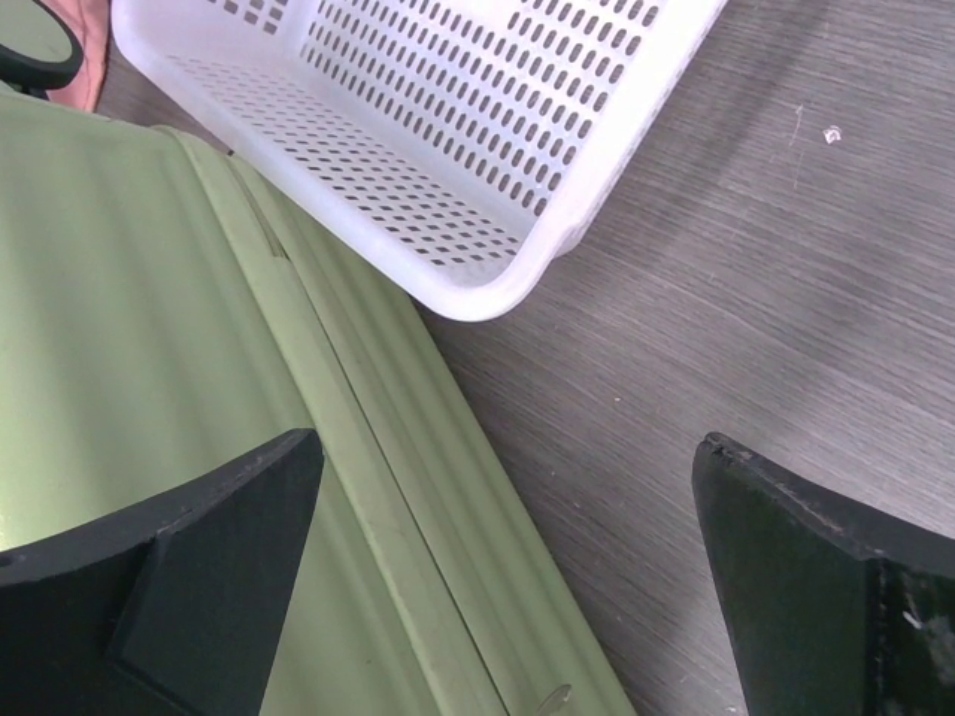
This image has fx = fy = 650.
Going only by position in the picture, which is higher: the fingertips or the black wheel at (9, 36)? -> The black wheel at (9, 36) is higher in the picture.
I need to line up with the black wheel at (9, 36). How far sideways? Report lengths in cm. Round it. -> For the black wheel at (9, 36): 21 cm to the left.
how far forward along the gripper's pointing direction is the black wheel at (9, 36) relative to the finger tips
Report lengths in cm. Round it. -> 19 cm or so.
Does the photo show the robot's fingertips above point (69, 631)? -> Yes.
